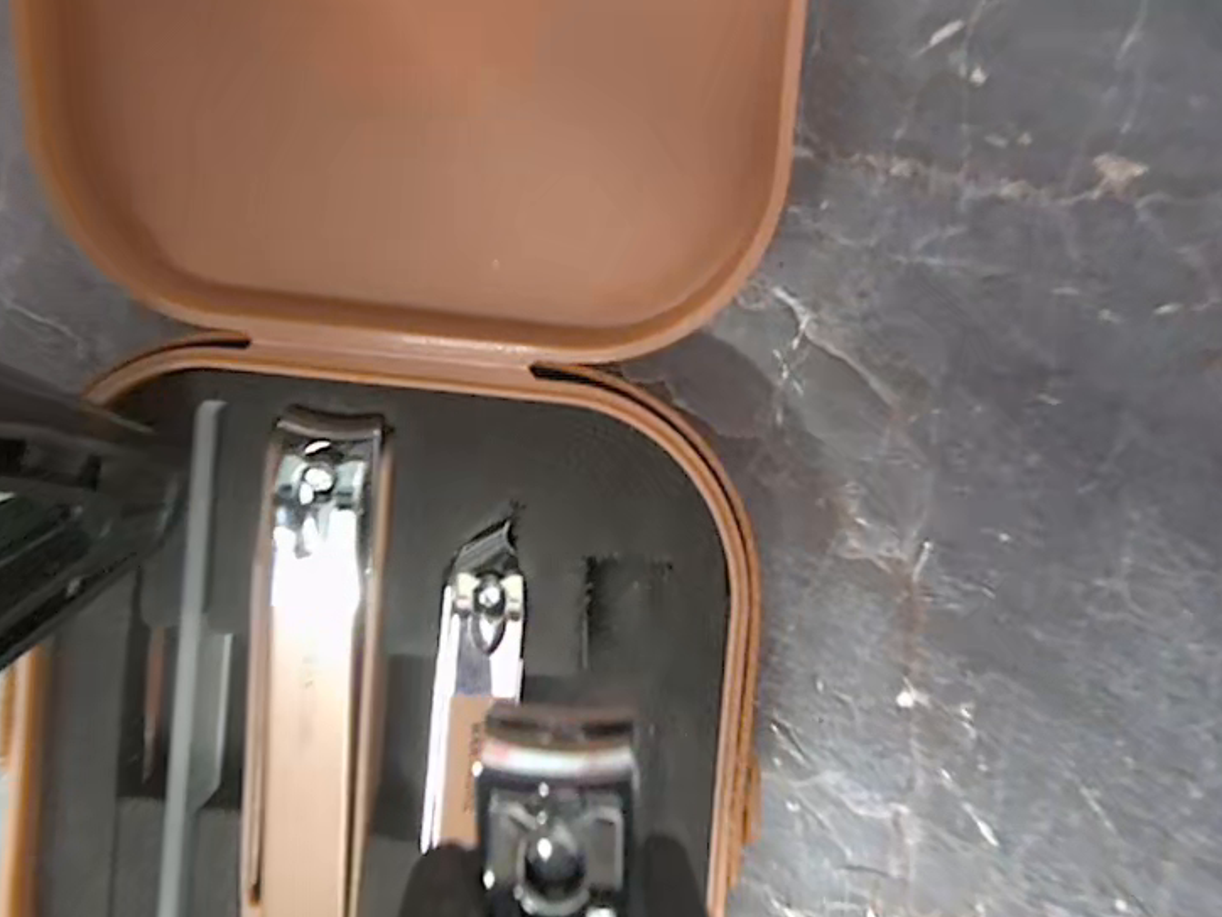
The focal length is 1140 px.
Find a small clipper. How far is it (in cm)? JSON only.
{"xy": [324, 473], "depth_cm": 17.3}
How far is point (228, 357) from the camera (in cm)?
17.6
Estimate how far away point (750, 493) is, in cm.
17.5
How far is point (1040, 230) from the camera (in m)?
0.172
